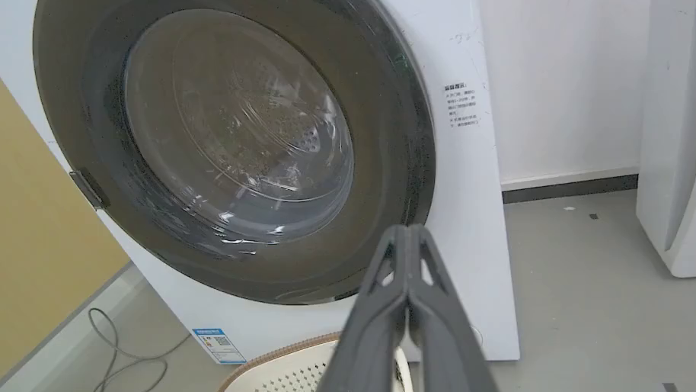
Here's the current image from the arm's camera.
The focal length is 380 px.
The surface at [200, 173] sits 23.1 inches from the camera.
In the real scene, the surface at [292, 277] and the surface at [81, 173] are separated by 12.3 inches, point to point.
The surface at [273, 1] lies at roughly 14.3 inches from the camera.
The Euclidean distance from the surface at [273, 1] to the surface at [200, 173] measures 12.0 inches.
